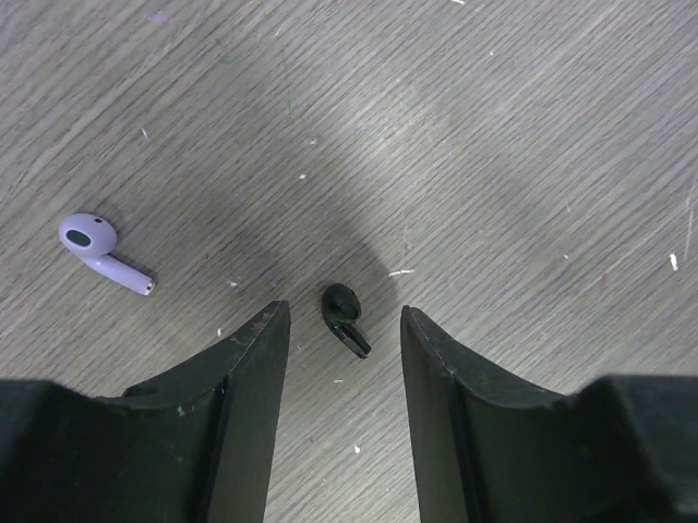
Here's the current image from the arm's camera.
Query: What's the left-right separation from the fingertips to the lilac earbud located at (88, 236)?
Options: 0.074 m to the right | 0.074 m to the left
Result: 0.074 m to the left
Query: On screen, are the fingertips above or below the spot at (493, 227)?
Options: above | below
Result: below
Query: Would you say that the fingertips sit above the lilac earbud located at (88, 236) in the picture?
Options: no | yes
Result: no
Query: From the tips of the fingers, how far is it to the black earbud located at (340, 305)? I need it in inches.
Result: 0.1 in
